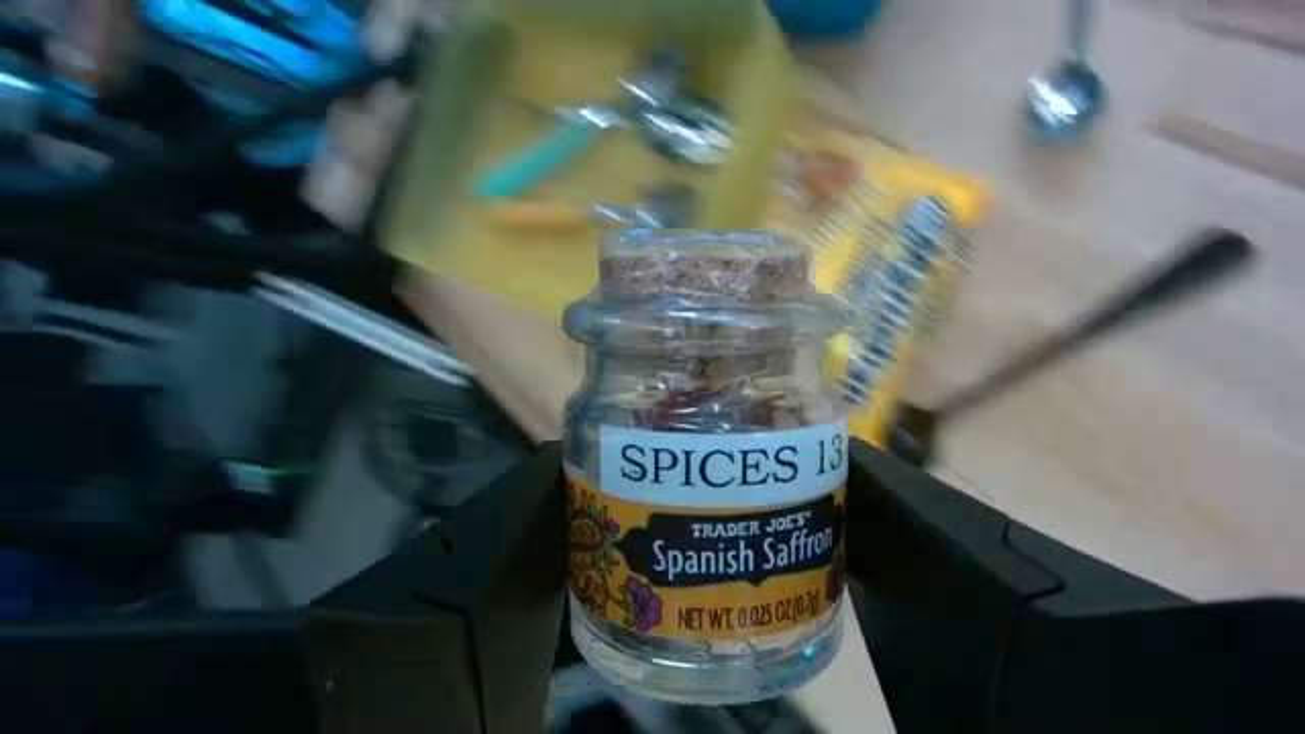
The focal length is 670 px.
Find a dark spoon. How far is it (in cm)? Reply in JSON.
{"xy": [1216, 253], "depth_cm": 26.1}
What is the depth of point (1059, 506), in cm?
28.8
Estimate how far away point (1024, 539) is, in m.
0.073
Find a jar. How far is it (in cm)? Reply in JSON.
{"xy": [704, 408], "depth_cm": 7.8}
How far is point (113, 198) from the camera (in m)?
0.396
